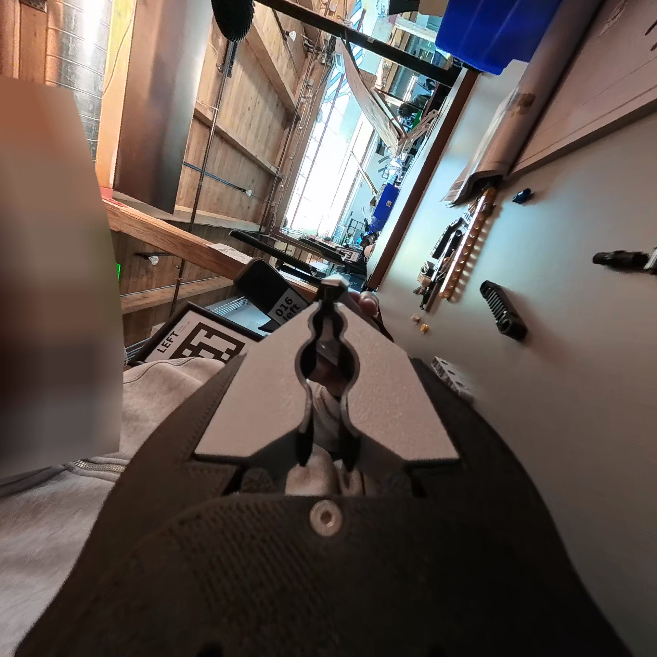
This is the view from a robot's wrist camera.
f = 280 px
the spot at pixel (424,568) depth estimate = 4.4 cm
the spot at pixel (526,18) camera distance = 22.8 cm
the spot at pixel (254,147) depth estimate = 493.7 cm
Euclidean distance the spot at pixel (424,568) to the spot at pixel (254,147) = 603.9 cm
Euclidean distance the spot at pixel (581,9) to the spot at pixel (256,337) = 81.2 cm
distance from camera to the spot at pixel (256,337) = 85.3 cm
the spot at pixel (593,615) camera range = 4.3 cm
